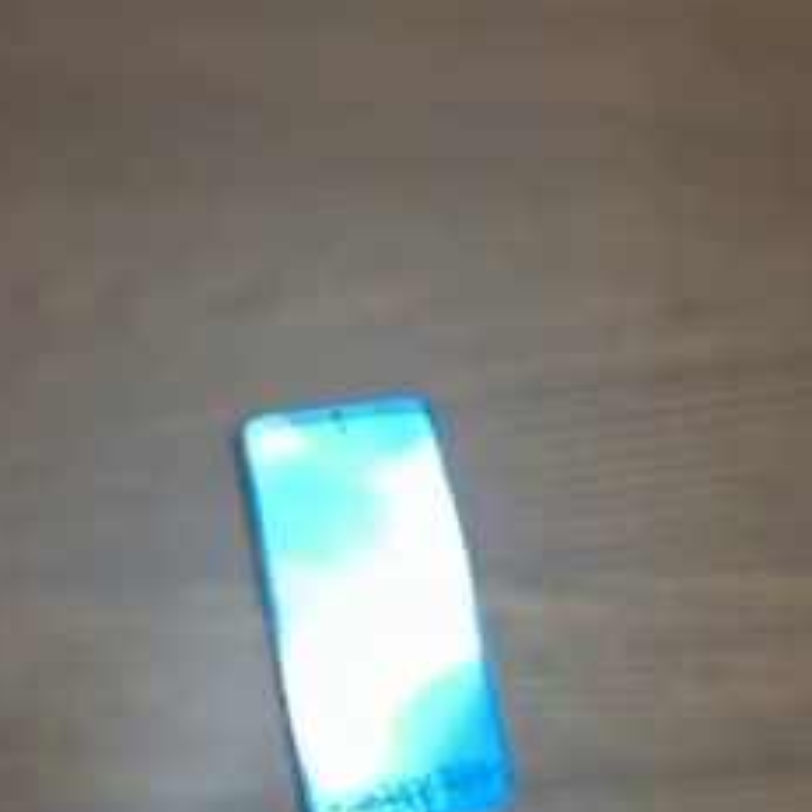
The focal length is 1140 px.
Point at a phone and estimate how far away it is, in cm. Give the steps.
Position in the image: (365, 565)
Opposite edges: (275, 639), (474, 601)
Size in the image = √((474 - 275)² + (639 - 601)²) = 203 px
Real size ≈ 7.4 cm
Distance from the camera = focal length × real size / size in the image = 1140 × 7.4 / 203 = 41.6 cm
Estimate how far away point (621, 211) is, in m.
0.501
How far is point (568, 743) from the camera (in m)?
0.436
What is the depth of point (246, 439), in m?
0.418
